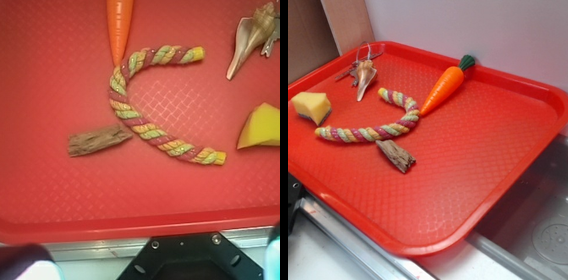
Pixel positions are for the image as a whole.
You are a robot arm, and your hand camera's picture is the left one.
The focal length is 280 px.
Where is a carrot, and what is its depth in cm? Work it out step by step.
Pixel: (119, 8)
Endpoints: (106, 11), (132, 11)
Size in pixels = 132 - 106 = 26 px
True size ≈ 2.6 cm
Depth = focal length · true size / size in pixels = 280 · 2.6 / 26 = 28.0 cm
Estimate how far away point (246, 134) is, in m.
0.267
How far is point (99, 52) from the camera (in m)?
0.287
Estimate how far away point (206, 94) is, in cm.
28.3
